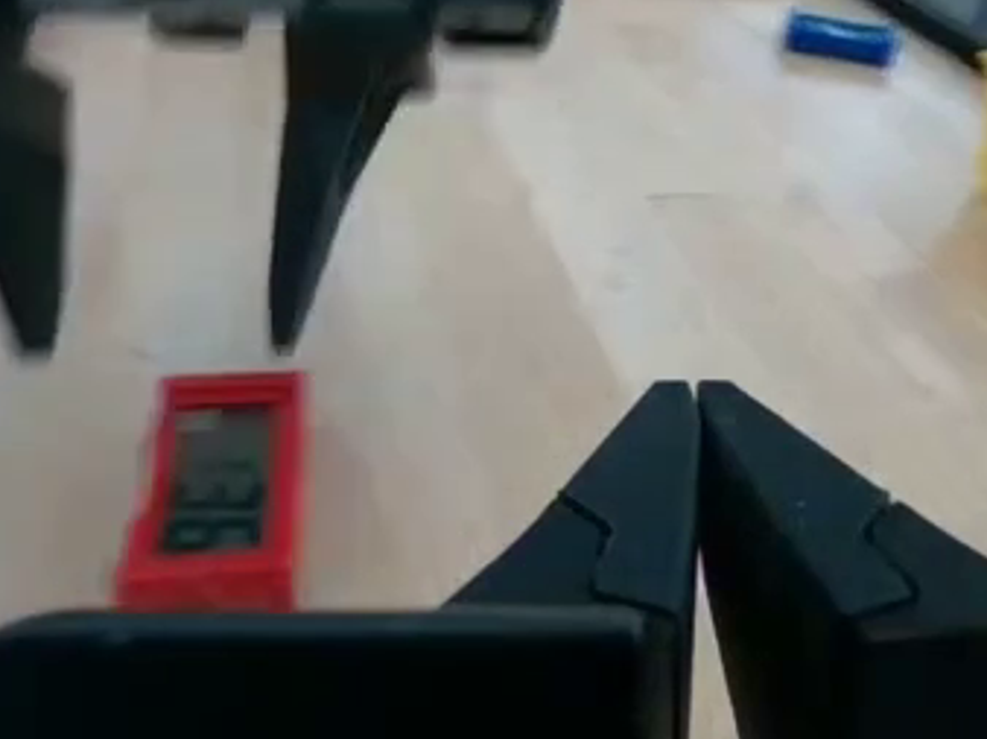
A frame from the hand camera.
Scanning the photo from its left edge to its right, does the centre come after or before the red timer?
=> After
The red timer would vanish from the frame earliest under a pan in which direction, left or right?
=> Right
